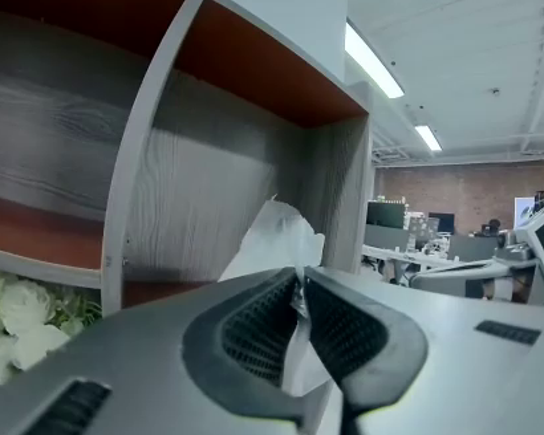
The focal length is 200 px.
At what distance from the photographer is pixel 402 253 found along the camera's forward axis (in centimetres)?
177.0

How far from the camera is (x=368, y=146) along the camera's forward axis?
0.786 feet

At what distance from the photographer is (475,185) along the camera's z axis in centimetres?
287.5

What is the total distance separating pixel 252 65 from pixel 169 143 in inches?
5.21

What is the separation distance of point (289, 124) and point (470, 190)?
188.88 inches

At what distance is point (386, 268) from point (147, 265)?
289.7 centimetres

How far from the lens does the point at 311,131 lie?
0.317 m

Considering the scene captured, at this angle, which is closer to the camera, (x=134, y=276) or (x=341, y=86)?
(x=341, y=86)

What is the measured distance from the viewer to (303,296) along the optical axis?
0.360 ft

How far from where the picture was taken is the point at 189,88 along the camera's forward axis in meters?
0.211

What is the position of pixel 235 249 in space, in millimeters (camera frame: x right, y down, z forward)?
(-52, 47, 291)

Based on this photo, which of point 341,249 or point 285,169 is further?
point 285,169

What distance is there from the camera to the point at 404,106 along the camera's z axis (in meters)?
2.294

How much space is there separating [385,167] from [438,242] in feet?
10.142

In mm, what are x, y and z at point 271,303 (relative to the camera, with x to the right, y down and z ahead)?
(-1, 41, 95)

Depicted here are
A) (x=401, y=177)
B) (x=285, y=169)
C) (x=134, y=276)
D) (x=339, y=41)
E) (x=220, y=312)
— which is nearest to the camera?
(x=220, y=312)

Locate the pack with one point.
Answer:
(276, 238)

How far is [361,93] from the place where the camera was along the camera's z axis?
23.6cm
